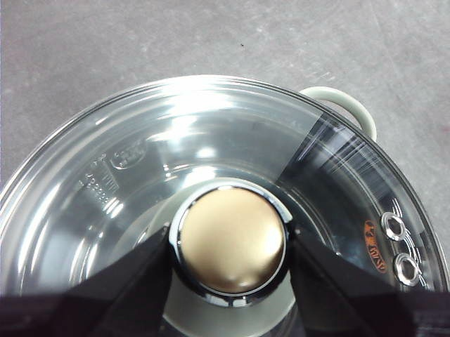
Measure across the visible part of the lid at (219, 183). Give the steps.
Physical size ≈ 22.5 cm
Opposite edges: (6, 186), (406, 182)
Size in pixels = sqrt((406 - 6)^2 + (186 - 182)^2) = 400 px
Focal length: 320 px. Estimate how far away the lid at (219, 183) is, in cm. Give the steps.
Depth = focal length * physical size / size in pixels = 320 * 22.5 / 400 = 18.0 cm
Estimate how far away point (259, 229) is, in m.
0.109
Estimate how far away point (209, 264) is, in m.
0.104
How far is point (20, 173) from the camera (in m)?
0.172
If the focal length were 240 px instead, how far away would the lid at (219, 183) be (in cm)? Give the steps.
Depth = focal length * physical size / size in pixels = 240 * 22.5 / 400 = 13.5 cm
